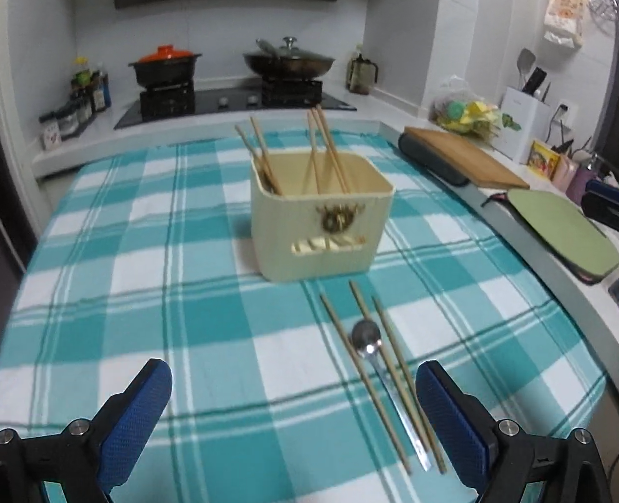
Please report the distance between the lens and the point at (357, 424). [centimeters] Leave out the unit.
24.7
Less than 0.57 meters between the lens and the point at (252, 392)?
yep
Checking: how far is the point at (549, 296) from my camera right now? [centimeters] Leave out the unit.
41.3
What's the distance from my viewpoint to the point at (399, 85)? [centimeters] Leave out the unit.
103.5
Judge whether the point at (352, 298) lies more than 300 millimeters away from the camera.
yep
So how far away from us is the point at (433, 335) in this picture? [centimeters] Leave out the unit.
33.8
